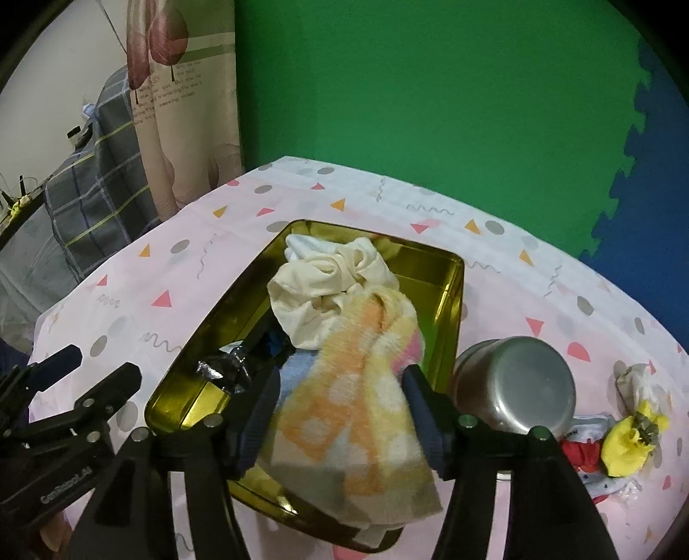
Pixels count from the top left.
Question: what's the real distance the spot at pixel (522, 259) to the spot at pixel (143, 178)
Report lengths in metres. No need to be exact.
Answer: I'd say 0.91 m.

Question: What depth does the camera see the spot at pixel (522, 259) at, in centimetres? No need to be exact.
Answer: Depth: 28 cm.

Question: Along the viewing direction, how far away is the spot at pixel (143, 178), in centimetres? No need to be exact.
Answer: Approximately 56 cm.

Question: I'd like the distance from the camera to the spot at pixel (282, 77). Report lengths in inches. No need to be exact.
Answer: It's roughly 16 in from the lens.

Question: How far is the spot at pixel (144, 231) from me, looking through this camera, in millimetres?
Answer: Somewhere near 617 mm.

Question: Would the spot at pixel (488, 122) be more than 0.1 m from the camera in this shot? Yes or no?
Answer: yes

